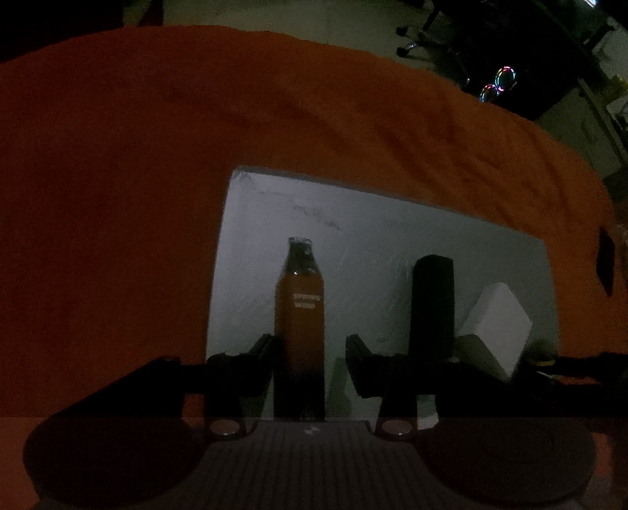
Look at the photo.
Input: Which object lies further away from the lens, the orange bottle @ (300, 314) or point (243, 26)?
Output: Point (243, 26) is further.
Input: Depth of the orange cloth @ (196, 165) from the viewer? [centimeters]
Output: Roughly 21.4 cm.
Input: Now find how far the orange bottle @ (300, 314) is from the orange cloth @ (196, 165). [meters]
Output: The distance is about 0.159 m.
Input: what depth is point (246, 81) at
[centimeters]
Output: Roughly 25.7 cm from the viewpoint.
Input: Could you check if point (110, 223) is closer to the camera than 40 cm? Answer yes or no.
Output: Yes.
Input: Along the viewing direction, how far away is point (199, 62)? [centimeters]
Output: Close to 25.4 cm.
